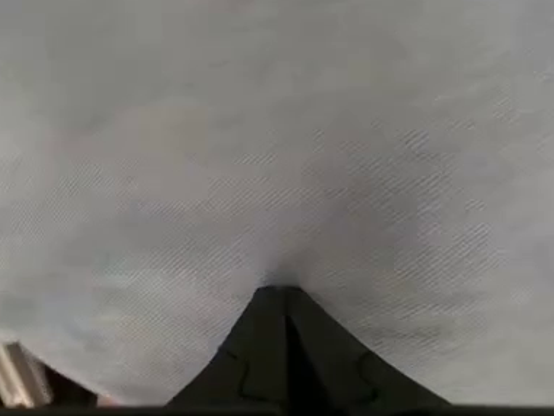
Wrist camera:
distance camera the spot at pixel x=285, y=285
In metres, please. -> Roughly 0.111 m.
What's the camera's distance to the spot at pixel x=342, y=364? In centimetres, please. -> It's about 7.0 cm away.
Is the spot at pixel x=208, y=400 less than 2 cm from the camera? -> nope
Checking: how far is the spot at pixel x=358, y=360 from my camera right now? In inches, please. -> The depth is 2.8 in.
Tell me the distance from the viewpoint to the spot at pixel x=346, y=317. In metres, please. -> Approximately 0.114 m.
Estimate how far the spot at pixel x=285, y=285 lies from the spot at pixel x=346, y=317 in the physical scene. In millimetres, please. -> About 17 mm.
